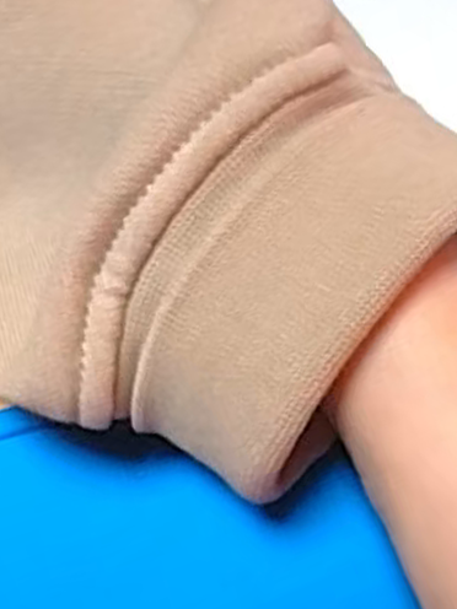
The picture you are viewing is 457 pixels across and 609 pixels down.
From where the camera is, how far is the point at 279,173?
14.7 cm

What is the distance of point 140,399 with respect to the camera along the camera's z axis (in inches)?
6.34

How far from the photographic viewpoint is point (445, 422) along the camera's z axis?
0.147 m

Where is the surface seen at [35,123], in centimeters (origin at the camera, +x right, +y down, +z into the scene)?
(-3.5, -3.3, 17.4)

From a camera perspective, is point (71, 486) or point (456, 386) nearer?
point (456, 386)

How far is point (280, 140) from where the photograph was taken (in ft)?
0.489

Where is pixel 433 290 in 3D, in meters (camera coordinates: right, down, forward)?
(0.032, -0.002, 0.151)

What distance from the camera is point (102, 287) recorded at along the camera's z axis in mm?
151

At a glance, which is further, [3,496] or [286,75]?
[3,496]

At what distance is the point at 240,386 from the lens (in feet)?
0.481

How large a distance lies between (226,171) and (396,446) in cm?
5.0

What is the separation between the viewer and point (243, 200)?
0.478 ft

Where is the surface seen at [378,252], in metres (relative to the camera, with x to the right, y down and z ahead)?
(0.022, -0.008, 0.141)

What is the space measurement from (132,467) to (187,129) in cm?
7.4

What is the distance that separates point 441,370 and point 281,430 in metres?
0.026

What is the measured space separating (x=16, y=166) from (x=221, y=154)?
0.170ft

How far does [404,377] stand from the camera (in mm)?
148

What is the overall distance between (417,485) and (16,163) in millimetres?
93

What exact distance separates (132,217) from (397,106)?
5.3 cm

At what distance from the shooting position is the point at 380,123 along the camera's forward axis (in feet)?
0.520
